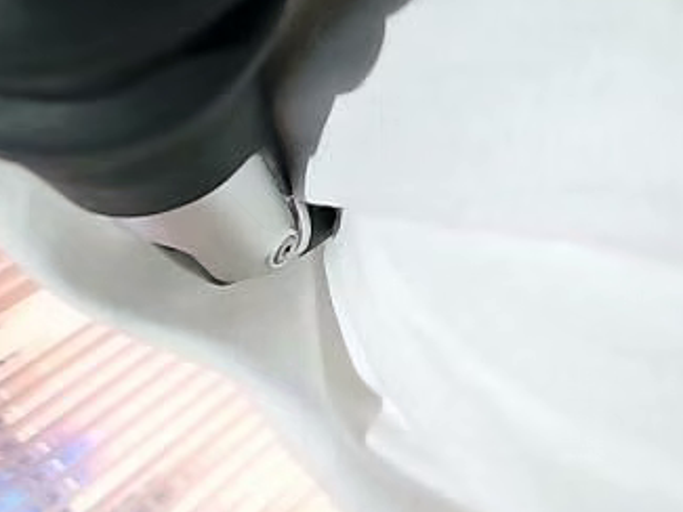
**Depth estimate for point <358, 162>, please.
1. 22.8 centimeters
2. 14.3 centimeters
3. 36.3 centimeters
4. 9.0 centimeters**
4

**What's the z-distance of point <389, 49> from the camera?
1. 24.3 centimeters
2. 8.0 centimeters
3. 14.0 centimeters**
2

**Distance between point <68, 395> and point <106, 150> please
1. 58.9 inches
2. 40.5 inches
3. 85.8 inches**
2

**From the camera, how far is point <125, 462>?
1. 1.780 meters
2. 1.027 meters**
2

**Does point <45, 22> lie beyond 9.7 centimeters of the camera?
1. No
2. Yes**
1

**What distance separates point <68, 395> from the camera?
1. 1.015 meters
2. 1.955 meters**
1

